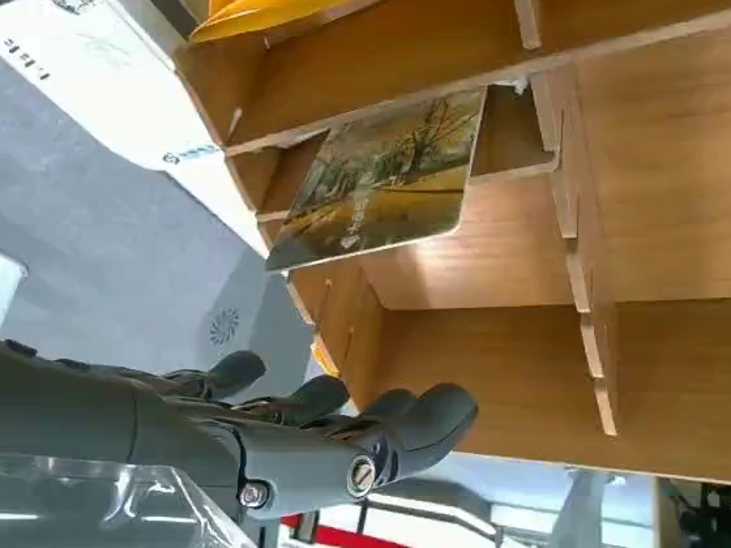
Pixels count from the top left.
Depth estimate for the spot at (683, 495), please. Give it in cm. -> ~171.6 cm
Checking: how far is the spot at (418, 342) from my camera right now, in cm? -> ~25.8 cm
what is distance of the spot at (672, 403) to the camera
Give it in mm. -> ~197 mm
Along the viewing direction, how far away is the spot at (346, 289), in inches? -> ~9.6 in
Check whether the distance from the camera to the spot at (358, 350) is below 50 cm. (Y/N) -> Y
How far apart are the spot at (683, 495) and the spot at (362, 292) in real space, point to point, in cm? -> ~182.6 cm
